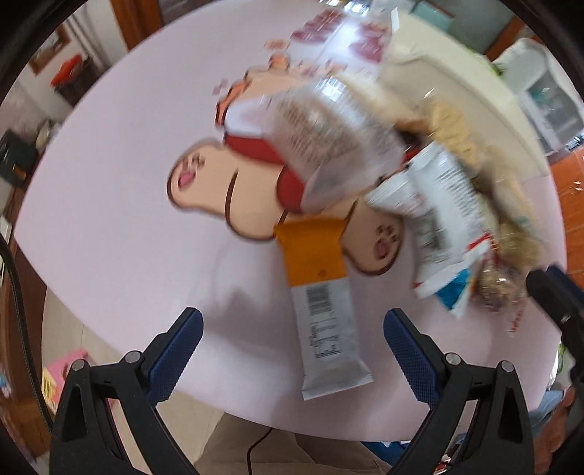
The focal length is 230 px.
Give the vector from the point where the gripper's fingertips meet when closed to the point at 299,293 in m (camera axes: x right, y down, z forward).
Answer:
(0.006, -0.003, 0.021)

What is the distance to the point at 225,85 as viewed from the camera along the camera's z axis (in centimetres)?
19.8

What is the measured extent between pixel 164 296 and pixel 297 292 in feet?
0.331

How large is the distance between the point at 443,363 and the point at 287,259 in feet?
0.387

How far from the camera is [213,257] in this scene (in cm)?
16.0

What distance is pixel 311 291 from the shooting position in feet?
0.495

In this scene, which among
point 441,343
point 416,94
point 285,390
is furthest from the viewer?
point 416,94

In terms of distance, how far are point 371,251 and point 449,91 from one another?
8.61 inches

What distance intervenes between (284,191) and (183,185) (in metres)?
0.086

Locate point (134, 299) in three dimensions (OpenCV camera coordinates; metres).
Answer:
(-0.125, 0.042, 0.146)

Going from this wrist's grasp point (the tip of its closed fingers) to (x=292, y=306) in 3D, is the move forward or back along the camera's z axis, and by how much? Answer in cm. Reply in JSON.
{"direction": "forward", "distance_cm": 3.0}

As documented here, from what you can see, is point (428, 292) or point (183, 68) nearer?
point (428, 292)

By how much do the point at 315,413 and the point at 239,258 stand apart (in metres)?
0.140

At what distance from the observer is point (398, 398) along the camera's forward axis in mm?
152

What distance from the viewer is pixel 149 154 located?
171 millimetres

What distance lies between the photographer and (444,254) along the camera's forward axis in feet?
0.459

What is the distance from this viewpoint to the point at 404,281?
0.571ft

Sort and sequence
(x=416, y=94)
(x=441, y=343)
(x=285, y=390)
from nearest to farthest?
1. (x=285, y=390)
2. (x=441, y=343)
3. (x=416, y=94)

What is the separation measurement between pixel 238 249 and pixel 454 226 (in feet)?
0.534

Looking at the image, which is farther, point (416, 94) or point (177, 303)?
point (416, 94)

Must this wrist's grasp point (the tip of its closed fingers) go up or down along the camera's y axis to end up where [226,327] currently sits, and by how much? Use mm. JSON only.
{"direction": "down", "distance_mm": 23}

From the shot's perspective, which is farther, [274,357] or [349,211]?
[349,211]

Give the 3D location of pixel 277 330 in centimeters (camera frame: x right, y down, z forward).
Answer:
(-0.9, 6.0, 15.5)

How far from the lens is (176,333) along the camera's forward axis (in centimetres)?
8.2

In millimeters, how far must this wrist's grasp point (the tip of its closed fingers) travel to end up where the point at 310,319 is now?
26

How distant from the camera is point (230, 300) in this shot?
156 millimetres

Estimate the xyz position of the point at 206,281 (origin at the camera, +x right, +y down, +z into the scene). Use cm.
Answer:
(-6.2, 2.5, 15.6)
